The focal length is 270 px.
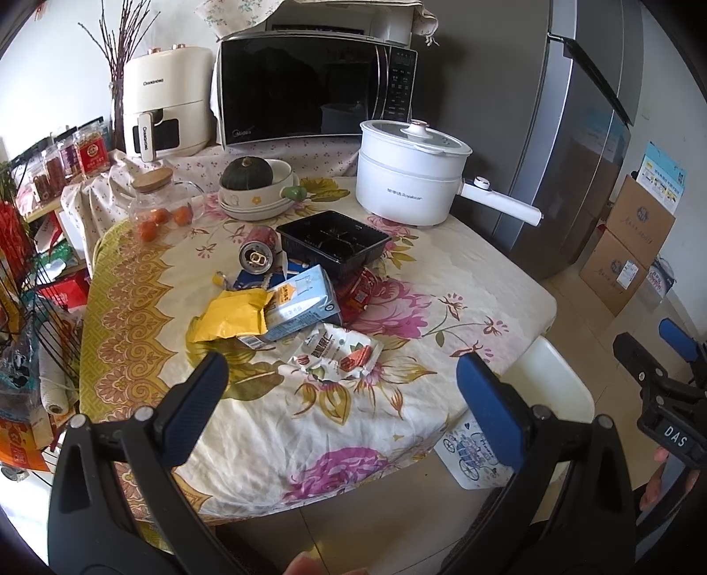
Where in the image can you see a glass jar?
[161, 205]

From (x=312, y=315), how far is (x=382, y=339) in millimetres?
101

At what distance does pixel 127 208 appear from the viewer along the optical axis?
48.5cm

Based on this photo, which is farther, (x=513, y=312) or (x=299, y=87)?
(x=299, y=87)

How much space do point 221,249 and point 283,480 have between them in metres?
0.371

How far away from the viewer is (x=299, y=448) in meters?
0.227

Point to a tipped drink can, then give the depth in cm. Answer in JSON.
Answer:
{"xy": [257, 255], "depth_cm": 35.7}

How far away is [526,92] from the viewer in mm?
395

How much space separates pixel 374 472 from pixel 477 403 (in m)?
0.223

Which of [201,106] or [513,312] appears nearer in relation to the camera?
[513,312]

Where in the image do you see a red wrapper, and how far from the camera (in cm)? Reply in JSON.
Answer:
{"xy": [359, 291], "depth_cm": 34.6}

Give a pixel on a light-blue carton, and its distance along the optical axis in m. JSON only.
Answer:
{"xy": [303, 302], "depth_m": 0.275}

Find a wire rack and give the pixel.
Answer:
(26, 283)

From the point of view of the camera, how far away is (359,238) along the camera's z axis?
14.32 inches

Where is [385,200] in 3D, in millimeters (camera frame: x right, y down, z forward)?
(83, -150, 501)

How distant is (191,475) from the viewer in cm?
18.6

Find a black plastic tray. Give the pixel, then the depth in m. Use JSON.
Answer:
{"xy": [334, 239], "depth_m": 0.353}

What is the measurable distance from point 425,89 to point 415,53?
0.864 feet

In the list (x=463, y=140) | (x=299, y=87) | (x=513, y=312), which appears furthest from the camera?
(x=463, y=140)

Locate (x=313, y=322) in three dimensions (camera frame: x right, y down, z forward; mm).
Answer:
(-30, 48, 296)

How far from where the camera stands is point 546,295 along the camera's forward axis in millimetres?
417

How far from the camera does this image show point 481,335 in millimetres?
344

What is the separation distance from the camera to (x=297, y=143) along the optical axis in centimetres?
58.6
